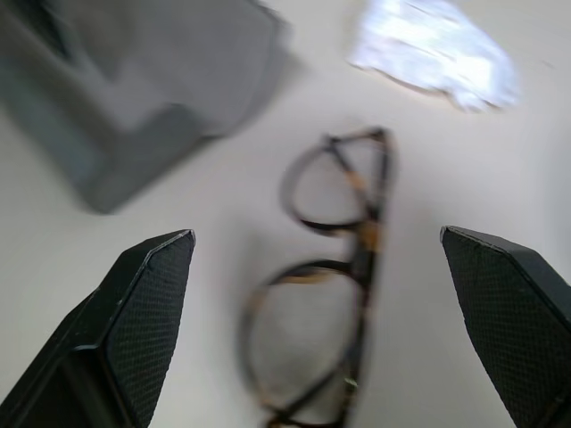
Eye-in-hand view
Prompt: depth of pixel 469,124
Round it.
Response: 19 cm.

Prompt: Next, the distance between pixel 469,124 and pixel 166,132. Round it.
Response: 16 cm.

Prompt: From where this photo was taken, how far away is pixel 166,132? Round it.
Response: 15 cm.

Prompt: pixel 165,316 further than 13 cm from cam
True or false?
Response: False.

